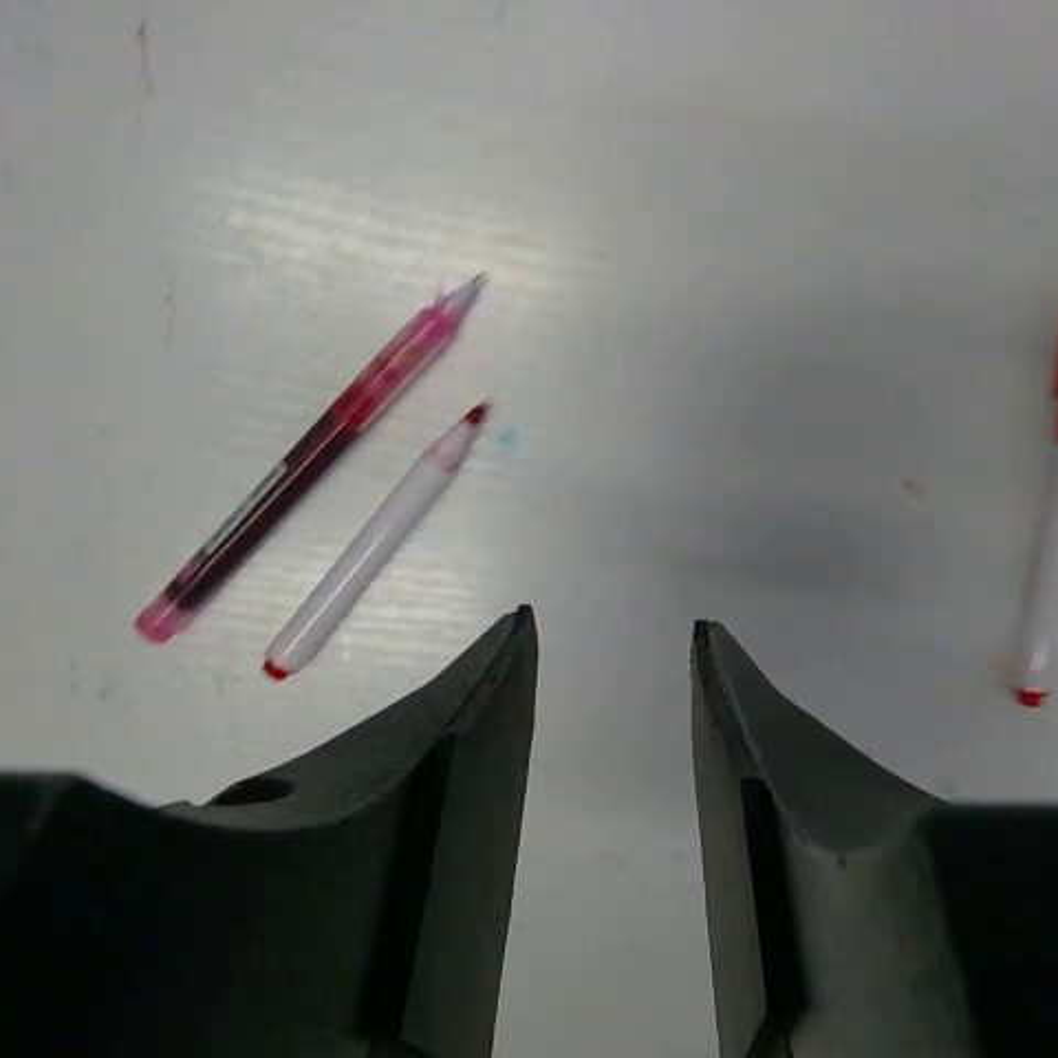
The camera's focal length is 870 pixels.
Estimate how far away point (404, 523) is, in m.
0.22
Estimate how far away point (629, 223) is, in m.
0.21
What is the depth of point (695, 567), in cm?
22.6
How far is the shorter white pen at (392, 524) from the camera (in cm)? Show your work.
True size: about 9.3 cm
Opposite edges: (273, 675), (488, 404)
Size in the image = sqrt((488 - 273)^2 + (675 - 404)^2) = 346 px
Distance = focal length * true size / size in the image = 870 * 9.3 / 346 = 23.4 cm
